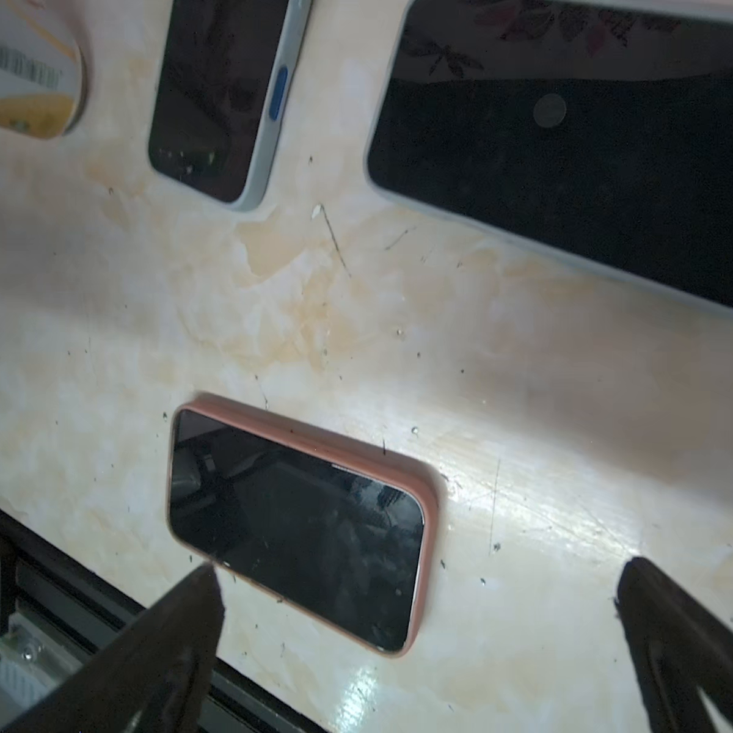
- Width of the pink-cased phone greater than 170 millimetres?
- no
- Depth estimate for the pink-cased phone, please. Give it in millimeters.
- 192 millimetres
